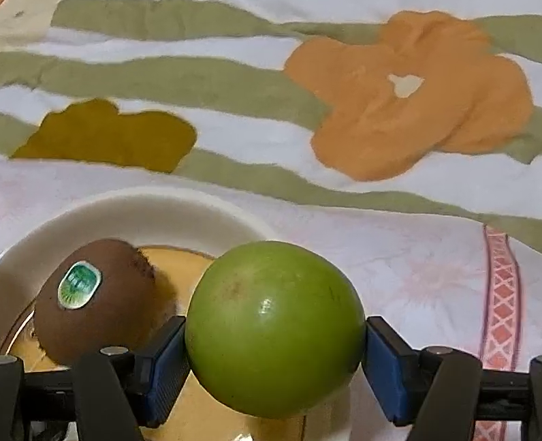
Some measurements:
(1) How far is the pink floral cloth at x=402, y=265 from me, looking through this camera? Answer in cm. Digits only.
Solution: 23.4
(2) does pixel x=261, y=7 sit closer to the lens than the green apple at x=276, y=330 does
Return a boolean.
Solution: False
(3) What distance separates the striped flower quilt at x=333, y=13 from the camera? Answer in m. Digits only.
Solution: 0.611
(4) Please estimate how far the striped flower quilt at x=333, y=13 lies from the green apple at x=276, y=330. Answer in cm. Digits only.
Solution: 58.1
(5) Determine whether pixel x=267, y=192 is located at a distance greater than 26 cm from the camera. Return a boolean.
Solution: True
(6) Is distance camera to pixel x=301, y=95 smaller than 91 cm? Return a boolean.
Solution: True
